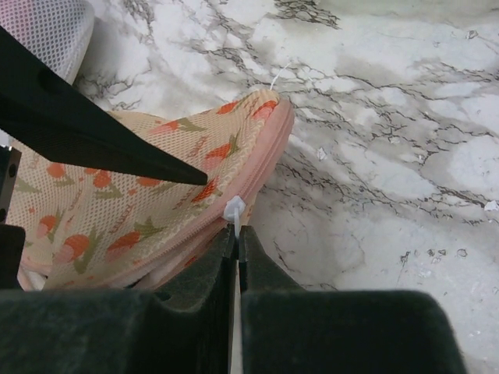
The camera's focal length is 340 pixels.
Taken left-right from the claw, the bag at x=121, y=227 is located 6.2 centimeters left.
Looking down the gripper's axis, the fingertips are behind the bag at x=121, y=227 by 1.6 centimeters.
